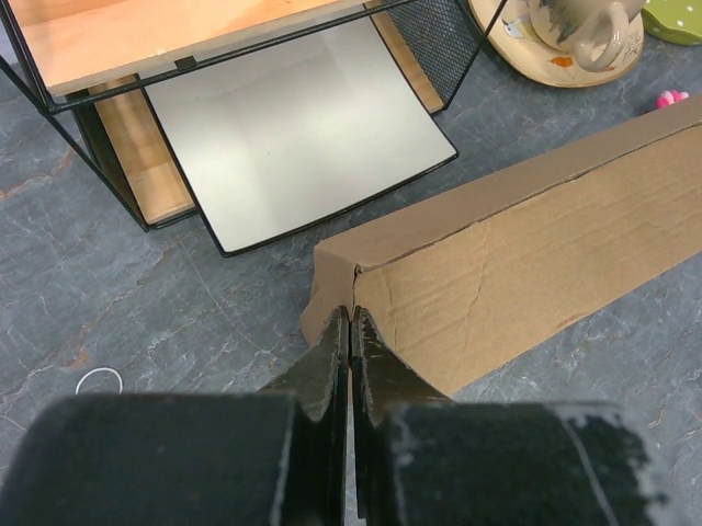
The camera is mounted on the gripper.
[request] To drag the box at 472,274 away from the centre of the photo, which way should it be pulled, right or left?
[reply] Right
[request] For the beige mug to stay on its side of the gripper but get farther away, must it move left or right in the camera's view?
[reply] Right
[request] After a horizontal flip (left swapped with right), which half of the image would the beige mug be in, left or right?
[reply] Left
